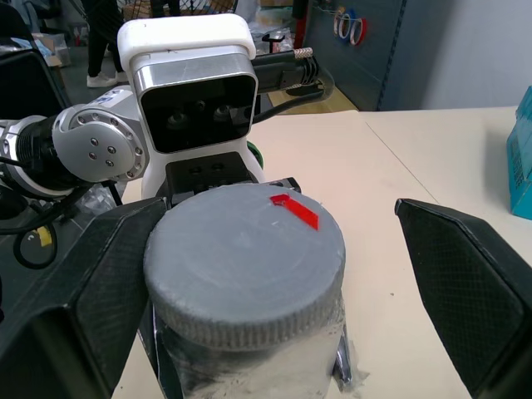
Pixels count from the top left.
1. Suppose the image is mirrored so that its top and bottom trade places. Is the box at (516,141) then on the left or right side?
Right.
2. Treated as a south-up map, would the grey ribbed lid lie to the north of the red strip?
Yes.
3. If I push the box at (516,141) from its left side, will it move toward the centre or away from the centre of the photo?
Away from the centre.
4. If this photo were rotated 180 degrees, which would then sit nearer the top edge, the red strip or the grey ribbed lid?
The grey ribbed lid.
